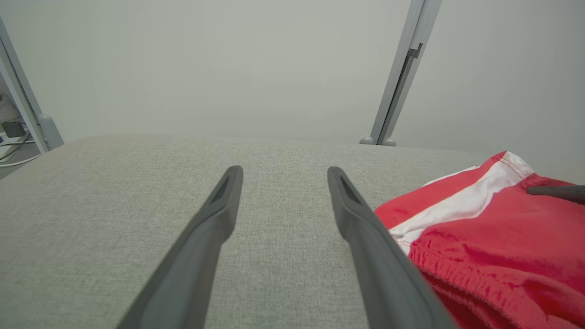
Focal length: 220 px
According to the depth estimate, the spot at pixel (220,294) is 14.8 cm from the camera.
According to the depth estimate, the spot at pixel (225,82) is 57.3 cm from the camera.
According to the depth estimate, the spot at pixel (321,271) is 16.7 cm from the camera.
